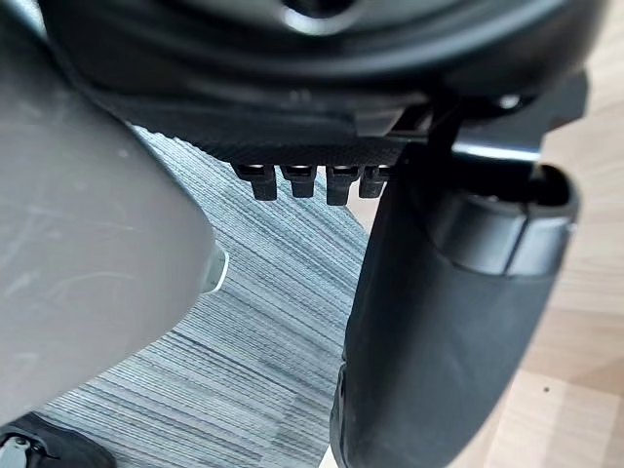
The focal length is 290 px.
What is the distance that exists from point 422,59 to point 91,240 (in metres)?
0.08

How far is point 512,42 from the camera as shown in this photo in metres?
0.04

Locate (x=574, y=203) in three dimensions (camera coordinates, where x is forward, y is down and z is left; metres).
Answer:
(0.049, -0.007, -0.042)

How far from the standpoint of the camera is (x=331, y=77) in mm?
45

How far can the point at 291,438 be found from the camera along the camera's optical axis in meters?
0.56

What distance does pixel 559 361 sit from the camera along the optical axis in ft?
1.65

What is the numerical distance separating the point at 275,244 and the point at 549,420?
629 millimetres

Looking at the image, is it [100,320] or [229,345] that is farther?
[229,345]

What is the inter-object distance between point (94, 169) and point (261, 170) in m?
0.06

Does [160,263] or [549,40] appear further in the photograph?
[160,263]

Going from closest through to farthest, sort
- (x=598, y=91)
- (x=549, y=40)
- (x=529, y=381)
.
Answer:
(x=549, y=40), (x=598, y=91), (x=529, y=381)

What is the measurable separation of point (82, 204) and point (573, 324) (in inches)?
21.21

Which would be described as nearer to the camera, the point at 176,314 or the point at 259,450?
the point at 176,314

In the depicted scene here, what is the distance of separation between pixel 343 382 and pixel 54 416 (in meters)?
0.57

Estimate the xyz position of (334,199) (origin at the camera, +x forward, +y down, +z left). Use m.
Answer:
(0.152, -0.026, -0.005)

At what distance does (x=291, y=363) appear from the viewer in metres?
0.56

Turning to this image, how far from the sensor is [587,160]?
0.822 ft

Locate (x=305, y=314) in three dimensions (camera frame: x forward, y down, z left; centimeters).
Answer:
(58.2, 13.3, 3.8)

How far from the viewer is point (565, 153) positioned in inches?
10.18

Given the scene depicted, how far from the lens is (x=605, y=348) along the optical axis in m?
0.40

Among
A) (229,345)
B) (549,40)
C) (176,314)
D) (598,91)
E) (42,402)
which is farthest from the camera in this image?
(229,345)

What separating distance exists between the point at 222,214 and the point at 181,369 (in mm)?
273

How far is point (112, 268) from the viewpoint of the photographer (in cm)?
7.4
